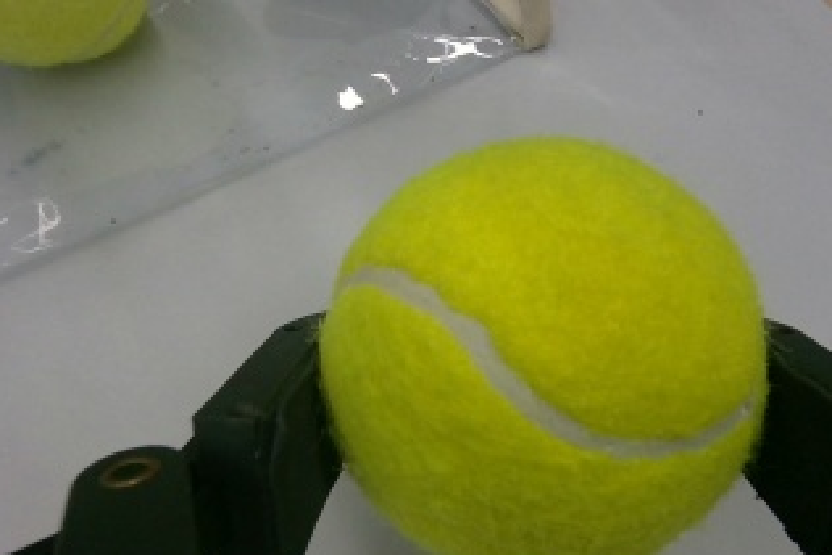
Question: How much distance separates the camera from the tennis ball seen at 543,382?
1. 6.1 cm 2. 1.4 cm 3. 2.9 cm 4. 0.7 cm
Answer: 1.

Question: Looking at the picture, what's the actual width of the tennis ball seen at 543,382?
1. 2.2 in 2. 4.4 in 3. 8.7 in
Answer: 1.

